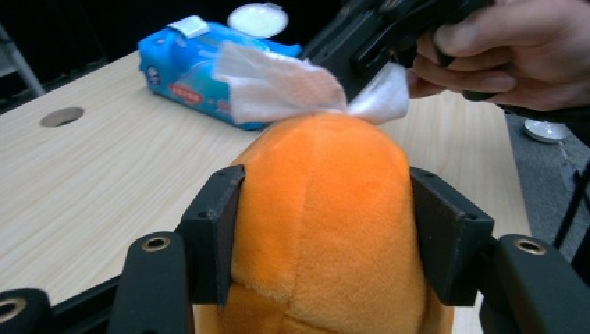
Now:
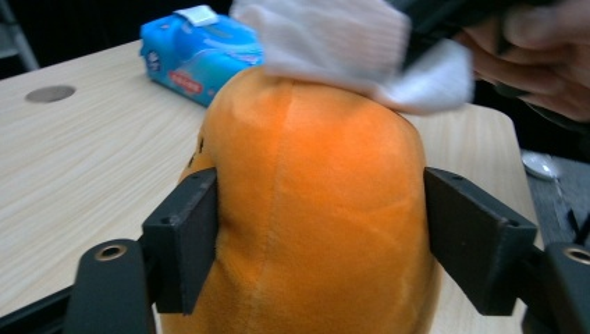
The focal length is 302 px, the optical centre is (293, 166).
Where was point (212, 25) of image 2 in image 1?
[204, 35]
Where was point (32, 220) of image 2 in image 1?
[69, 237]
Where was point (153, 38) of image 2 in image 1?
[151, 54]
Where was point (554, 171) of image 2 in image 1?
[558, 134]
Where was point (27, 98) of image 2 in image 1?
[42, 123]
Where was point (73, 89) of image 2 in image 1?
[82, 110]
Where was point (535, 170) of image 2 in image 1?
[538, 134]
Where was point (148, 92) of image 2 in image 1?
[152, 105]
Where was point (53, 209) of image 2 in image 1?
[85, 226]
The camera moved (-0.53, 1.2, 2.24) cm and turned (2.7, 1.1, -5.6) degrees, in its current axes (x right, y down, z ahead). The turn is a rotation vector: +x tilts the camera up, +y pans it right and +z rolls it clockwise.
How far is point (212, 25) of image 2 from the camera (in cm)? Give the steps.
Same point in image 1: (204, 35)
Lens distortion: small
Without the rotation = (204, 35) rotated by (-2.7, -1.1, 5.6) degrees = (212, 43)
Shift in y = 43 - 25 = 18 px
Pixels from centre = 43 - 166 = -123 px
Depth = (focal length · move down - pixels from centre · move ahead) / shift = (302 · 1.2 - (-123) · 2.24) / 18 = (362.4 - (-275.52)) / 18 = 637.92 / 18 = 35.4 cm
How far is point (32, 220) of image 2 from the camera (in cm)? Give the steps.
Same point in image 1: (69, 237)
Lens distortion: small
Without the rotation = (69, 237) rotated by (-2.7, -1.1, 5.6) degrees = (51, 230)
Shift in x = 51 - 32 = 19 px
Pixels from centre = 51 - 293 = -242 px
Depth = (focal length · move right - pixels from centre · move ahead) / shift = (302 · (-0.53) - (-242) · 2.24) / 19 = (-160.06 - (-542.08)) / 19 = 382.02 / 19 = 20.1 cm
